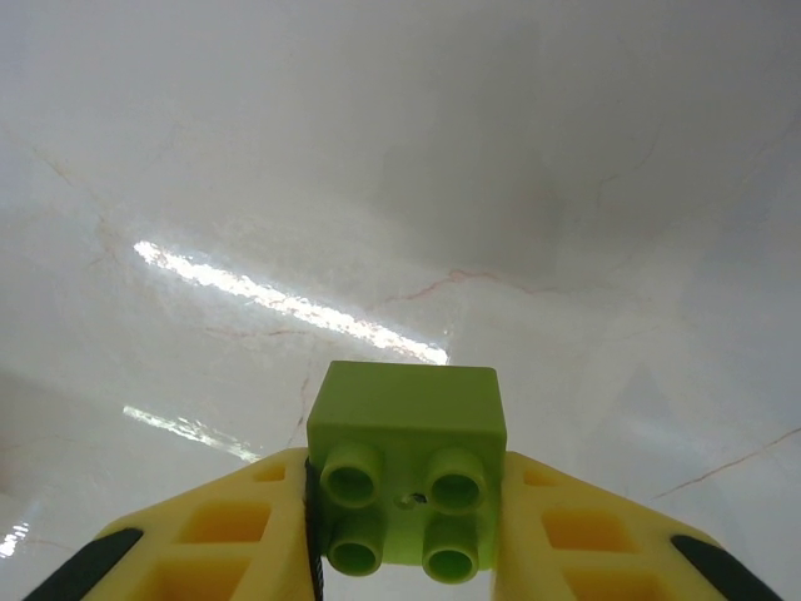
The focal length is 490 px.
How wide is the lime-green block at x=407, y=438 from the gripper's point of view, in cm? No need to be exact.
3
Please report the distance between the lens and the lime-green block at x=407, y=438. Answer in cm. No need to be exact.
8
